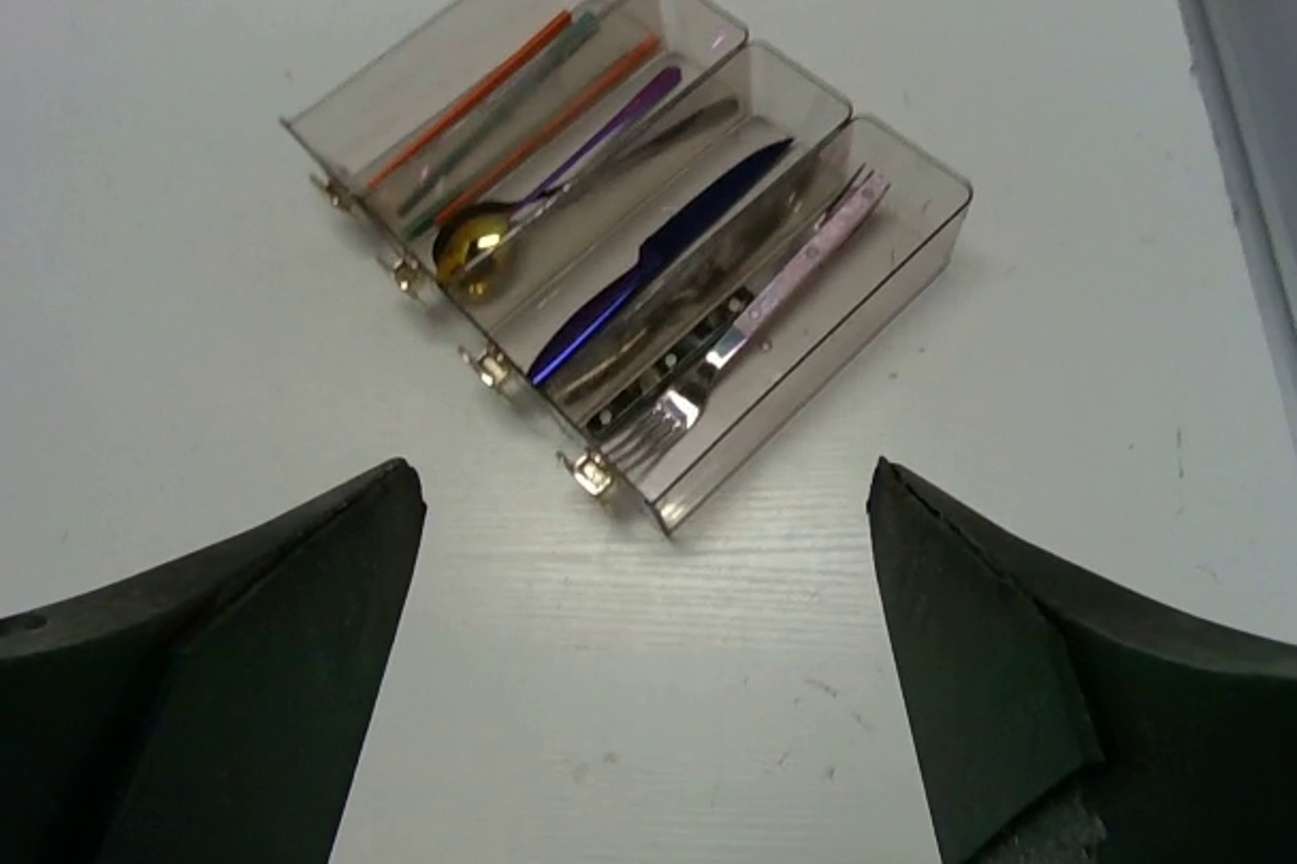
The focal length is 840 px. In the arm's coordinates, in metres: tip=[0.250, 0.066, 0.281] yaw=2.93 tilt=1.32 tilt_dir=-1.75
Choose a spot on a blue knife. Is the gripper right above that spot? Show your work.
Blue knife: pixel (675, 235)
Where the gripper would land: (736, 659)
Error right in the image ≈ -0.029 m
Error up in the image ≈ 0.236 m
Image right, in the arm's axes = (cos(yaw), sin(yaw)) = (cos(2.93), sin(2.93)) = (-0.978, 0.210)
Image up, in the arm's axes = (-sin(yaw), cos(yaw)) = (-0.210, -0.978)
Move = error right · image right + error up · image up = -0.029 · (-0.978, 0.210) + 0.236 · (-0.210, -0.978) = (-0.021, -0.237) m
Target = tip + move = (0.250, 0.066) + (-0.021, -0.237) = (0.229, -0.171) m
Distance to move = √((-0.021)² + (-0.237)²) = 0.238 m
Lined up (within 0.02 m)? 0.238 ≥ 0.02, so no
